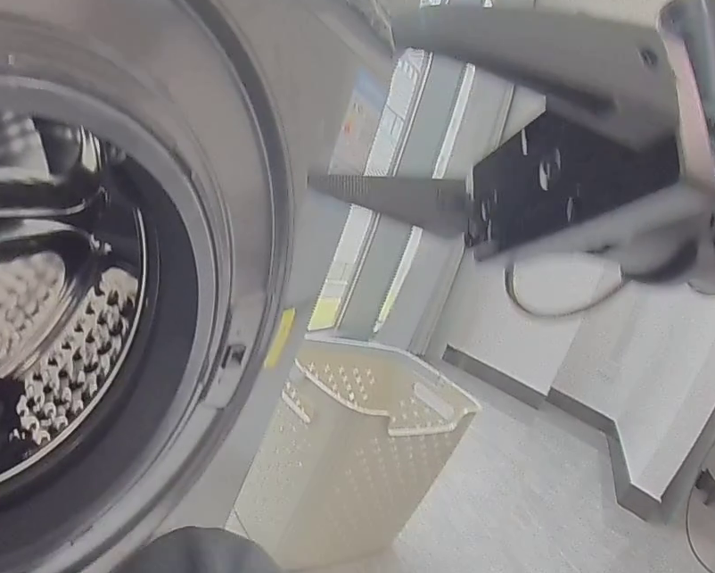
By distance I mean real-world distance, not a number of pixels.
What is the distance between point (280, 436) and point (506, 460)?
47.08 inches

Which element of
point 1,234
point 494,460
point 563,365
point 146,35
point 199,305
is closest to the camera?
point 146,35

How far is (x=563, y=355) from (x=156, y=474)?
2.478 metres

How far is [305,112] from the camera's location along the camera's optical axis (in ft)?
1.019

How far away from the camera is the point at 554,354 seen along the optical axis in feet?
8.069

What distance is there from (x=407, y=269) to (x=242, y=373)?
1940 mm

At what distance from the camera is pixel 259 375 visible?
401 mm

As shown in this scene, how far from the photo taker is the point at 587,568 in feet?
3.823

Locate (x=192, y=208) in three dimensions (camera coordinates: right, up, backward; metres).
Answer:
(-0.094, 0.047, -0.257)

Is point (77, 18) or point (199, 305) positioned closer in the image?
point (77, 18)

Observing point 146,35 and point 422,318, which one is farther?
point 422,318

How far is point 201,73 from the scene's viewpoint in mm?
227

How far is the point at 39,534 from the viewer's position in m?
0.249

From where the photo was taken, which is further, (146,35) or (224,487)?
(224,487)

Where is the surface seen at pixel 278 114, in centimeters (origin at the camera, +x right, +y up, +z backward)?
(-4.6, 11.1, -28.9)

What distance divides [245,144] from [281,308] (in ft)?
0.502

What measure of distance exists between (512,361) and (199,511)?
2319 millimetres

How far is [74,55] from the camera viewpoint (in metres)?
0.162

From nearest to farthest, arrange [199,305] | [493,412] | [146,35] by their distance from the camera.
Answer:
1. [146,35]
2. [199,305]
3. [493,412]

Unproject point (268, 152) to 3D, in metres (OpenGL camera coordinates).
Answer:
(-0.055, 0.089, -0.298)

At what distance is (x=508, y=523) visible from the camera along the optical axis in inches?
48.53

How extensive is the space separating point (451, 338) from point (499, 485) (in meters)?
1.183

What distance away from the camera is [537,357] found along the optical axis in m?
2.479
